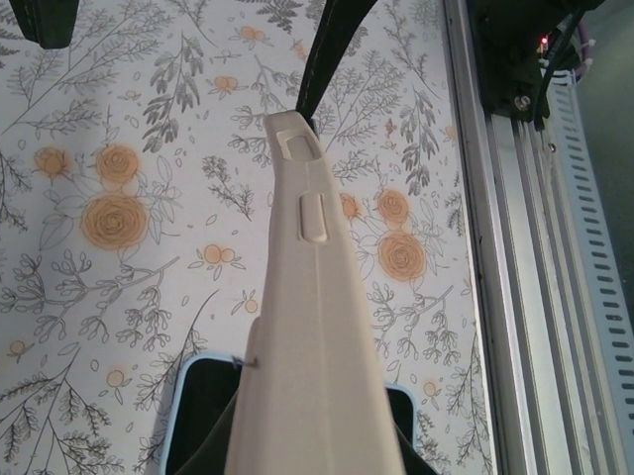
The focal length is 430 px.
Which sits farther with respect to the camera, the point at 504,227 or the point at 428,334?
the point at 504,227

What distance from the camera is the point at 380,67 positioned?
38.6 centimetres

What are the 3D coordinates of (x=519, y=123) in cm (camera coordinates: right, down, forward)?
(19.3, -10.9, 41.7)

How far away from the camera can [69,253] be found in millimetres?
250

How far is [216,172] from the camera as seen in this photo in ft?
0.98

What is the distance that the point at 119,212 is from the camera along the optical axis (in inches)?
10.55

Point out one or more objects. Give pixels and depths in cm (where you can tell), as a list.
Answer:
- rail (520,298): 34.8 cm
- case (312,328)

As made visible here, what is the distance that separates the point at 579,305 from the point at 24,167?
424 millimetres

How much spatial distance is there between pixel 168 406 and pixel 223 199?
0.14 metres

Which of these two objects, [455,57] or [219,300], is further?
[455,57]

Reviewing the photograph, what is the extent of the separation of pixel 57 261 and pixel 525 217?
1.183 ft

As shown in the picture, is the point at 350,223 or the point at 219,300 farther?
the point at 350,223

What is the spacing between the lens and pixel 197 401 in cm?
7.5

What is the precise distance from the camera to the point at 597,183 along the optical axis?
0.42m

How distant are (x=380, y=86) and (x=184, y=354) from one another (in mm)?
274

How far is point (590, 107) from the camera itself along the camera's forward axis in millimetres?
458

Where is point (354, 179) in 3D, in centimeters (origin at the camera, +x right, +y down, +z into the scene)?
(2.8, -4.5, 33.6)

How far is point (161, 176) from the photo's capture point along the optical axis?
286 millimetres
